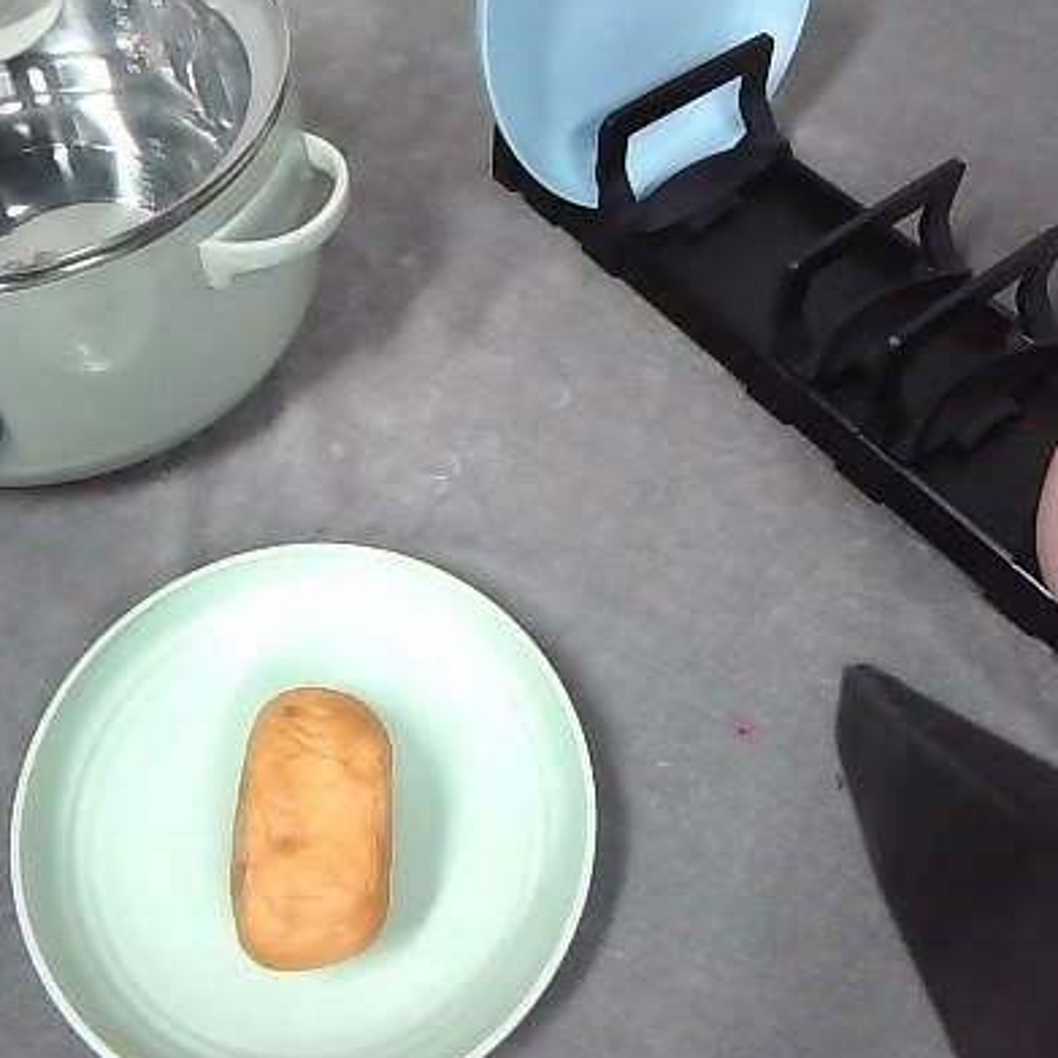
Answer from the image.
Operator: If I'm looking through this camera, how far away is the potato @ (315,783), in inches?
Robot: 16
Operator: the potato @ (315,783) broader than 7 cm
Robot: no
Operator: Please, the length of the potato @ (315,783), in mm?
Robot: 88
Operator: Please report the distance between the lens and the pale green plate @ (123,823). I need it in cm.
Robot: 44
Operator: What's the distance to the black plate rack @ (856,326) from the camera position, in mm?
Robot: 550
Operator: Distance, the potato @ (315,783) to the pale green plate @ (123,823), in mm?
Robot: 82
